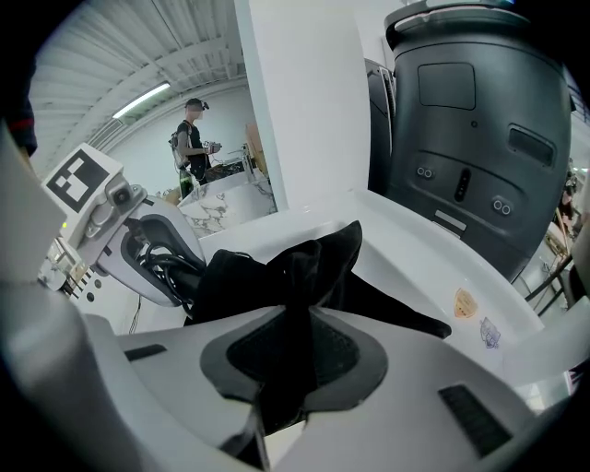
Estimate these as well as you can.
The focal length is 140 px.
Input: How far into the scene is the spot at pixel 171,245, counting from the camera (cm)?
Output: 12.8
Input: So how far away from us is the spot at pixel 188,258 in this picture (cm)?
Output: 13.1
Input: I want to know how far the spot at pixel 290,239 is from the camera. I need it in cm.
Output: 27.0
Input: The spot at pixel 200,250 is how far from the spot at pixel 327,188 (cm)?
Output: 29.3
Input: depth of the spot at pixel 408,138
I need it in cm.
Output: 30.5
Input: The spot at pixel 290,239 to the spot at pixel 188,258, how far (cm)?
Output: 17.7
